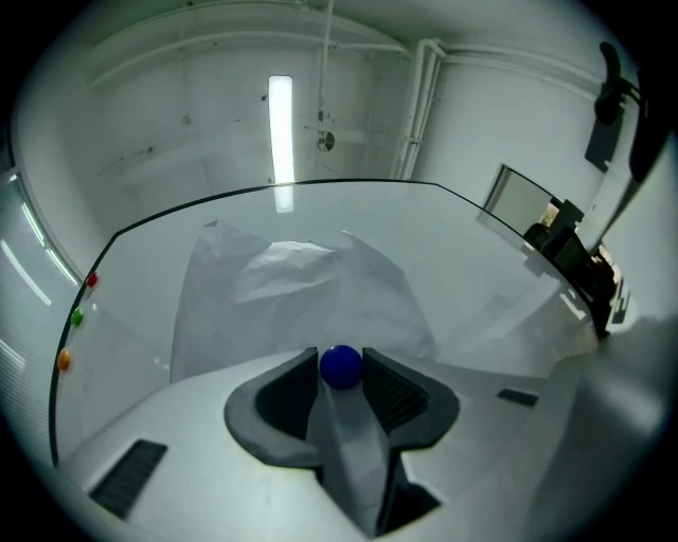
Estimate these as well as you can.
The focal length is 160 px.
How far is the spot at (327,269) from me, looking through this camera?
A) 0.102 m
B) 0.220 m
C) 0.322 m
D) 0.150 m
D) 0.150 m
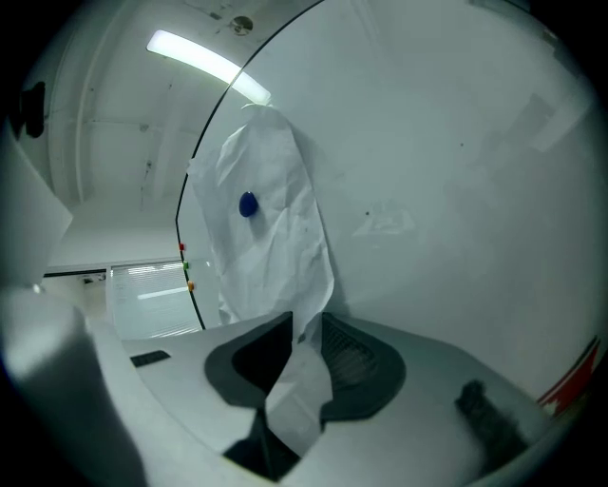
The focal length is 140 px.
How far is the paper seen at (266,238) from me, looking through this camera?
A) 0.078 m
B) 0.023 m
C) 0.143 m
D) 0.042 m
C) 0.143 m
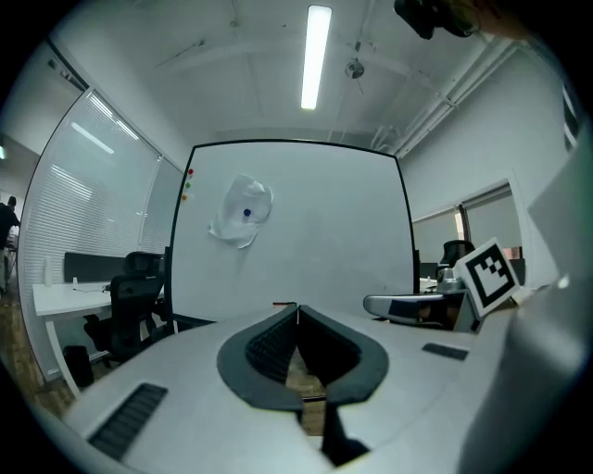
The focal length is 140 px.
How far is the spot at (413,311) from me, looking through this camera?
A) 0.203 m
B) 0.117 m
B) 0.117 m
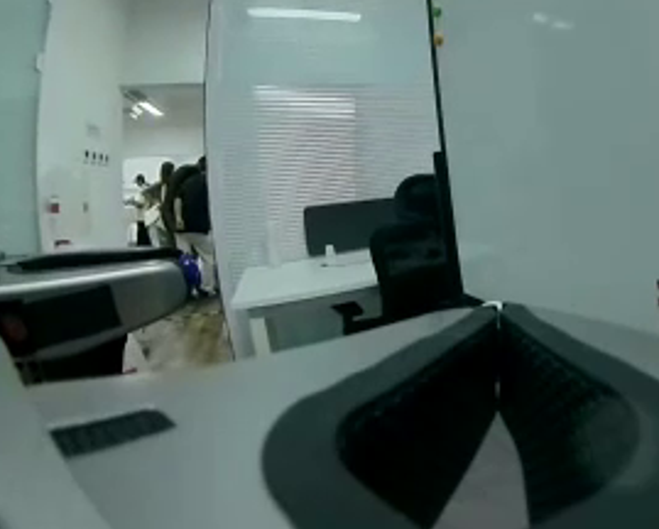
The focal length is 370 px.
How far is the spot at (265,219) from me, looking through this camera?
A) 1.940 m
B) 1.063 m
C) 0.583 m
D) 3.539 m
A) 1.940 m
